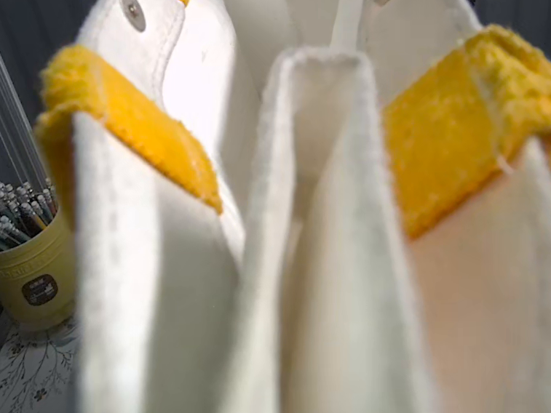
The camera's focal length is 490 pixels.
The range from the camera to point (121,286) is 6.2 centimeters.
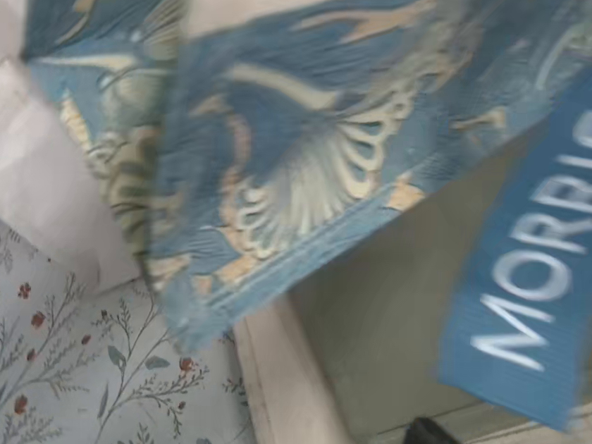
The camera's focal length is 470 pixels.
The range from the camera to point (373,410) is 31.9 centimeters.
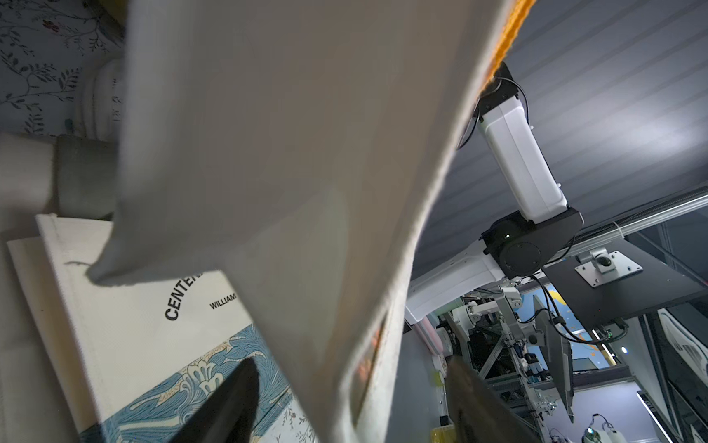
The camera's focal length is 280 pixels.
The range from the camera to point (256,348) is 34.4 centimeters.
